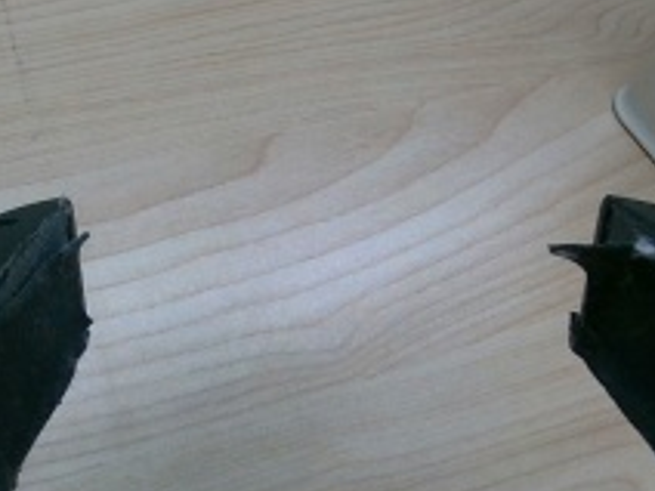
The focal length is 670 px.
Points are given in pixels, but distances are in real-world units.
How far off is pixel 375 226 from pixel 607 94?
113mm

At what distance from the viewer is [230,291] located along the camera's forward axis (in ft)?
0.601

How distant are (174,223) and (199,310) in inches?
1.13

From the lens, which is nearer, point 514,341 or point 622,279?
point 622,279

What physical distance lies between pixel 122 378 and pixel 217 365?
0.024 meters

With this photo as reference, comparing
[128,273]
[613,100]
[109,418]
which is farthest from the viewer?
[613,100]

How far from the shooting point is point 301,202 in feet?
0.667

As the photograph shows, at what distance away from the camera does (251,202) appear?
0.657ft

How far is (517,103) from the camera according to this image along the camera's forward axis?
0.242 metres

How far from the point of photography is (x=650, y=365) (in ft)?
0.305

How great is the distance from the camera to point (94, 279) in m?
0.179

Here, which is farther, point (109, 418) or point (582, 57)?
point (582, 57)

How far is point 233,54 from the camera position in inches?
9.19

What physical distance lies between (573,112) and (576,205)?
43 millimetres

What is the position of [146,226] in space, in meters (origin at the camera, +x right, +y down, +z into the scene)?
(-0.052, -0.005, 0.190)

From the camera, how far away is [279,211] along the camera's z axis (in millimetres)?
200

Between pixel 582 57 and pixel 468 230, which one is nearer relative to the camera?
pixel 468 230

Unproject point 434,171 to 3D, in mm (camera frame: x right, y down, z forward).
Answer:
(34, -24, 219)

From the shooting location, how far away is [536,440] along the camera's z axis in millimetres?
174

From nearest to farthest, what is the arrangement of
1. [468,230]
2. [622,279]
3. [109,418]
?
1. [622,279]
2. [109,418]
3. [468,230]

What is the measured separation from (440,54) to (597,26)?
0.072 metres

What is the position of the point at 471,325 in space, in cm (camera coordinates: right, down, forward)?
(4.0, 2.2, 18.9)

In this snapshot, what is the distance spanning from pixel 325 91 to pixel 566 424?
129 mm
